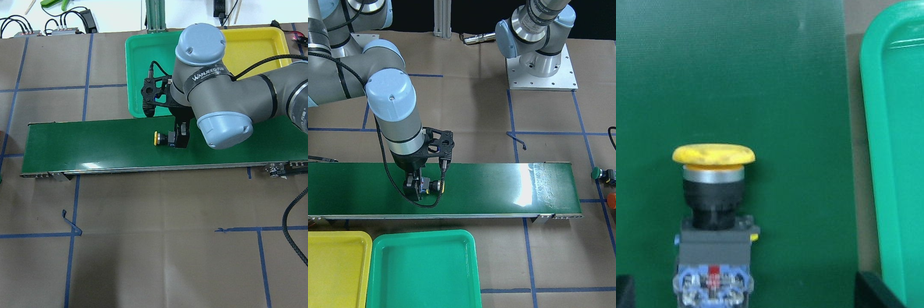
Could you estimate how far the yellow-capped button @ 713,222 is from the fingertips of the gripper? Round it. Answer in a sentence.
The gap from the gripper tips to the yellow-capped button @ 713,222 is around 3 centimeters.
